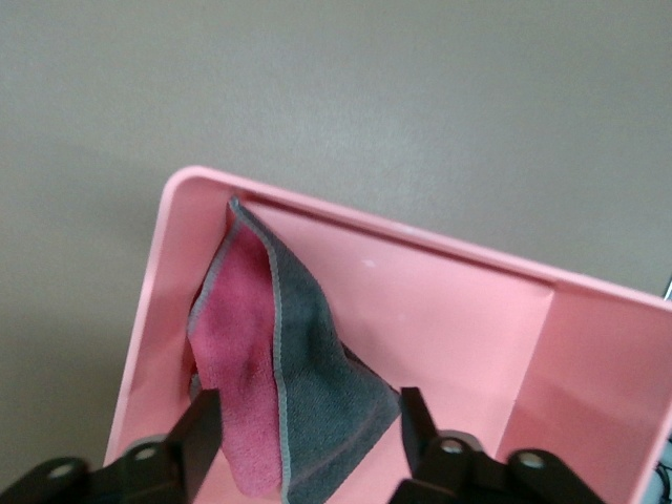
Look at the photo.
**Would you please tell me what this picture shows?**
The picture shows a black gripper over a pink bin that holds a two-toned cloth.

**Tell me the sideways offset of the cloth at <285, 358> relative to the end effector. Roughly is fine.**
Looks like 2 cm left.

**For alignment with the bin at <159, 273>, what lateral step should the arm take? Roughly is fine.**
Best guess: 6 cm left.

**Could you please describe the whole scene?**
A pink plastic bin sits on a plain grey surface, with a folded pink and dark grey-green cloth inside it. Two black gripper fingers reach in from the bottom edge of the photo, on either side of the cloth's lower part.

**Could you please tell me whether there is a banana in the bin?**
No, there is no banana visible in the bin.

